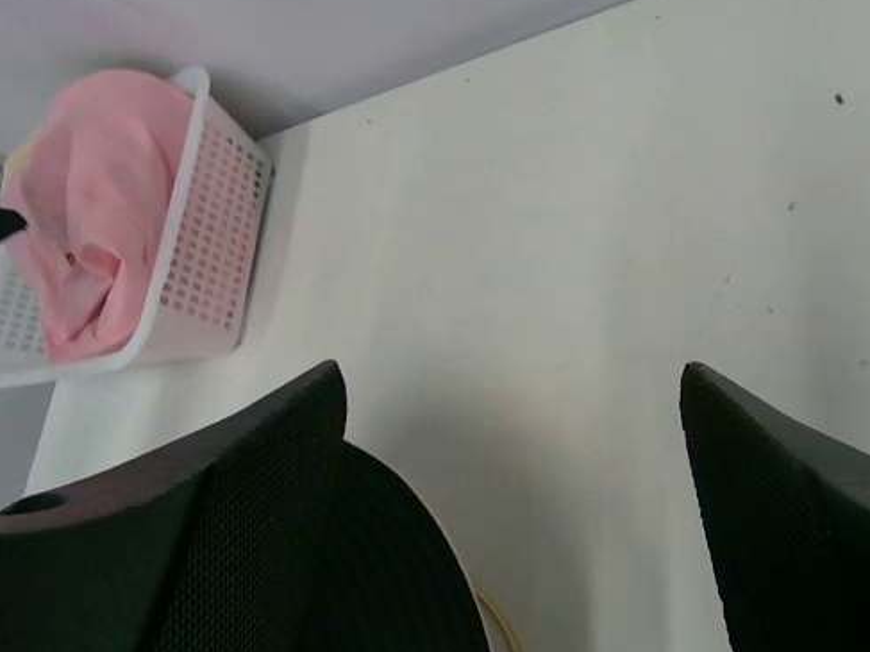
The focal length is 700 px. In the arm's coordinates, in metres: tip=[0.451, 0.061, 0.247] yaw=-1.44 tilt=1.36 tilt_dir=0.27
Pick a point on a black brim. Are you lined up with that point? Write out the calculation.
Black brim: pixel (395, 643)
Where the gripper would land if lowered vertically: (797, 500)
Error right in the image: about -0.120 m
Error up in the image: about -0.057 m
Image right, in the arm's axes = (cos(yaw), sin(yaw)) = (cos(-1.44), sin(-1.44)) = (0.130, -0.991)
Image up, in the arm's axes = (-sin(yaw), cos(yaw)) = (0.991, 0.130)
Move = error right * image right + error up * image up = -0.120 * (0.130, -0.991) + (-0.057) * (0.991, 0.130) = (-0.072, 0.112) m
Target = tip + move = (0.451, 0.061) + (-0.072, 0.112) = (0.379, 0.173) m
Length of the move = sqrt((-0.072)^2 + 0.112^2) = 0.133 m
Lined up (within 0.02 m)? 0.133 >= 0.02, so no
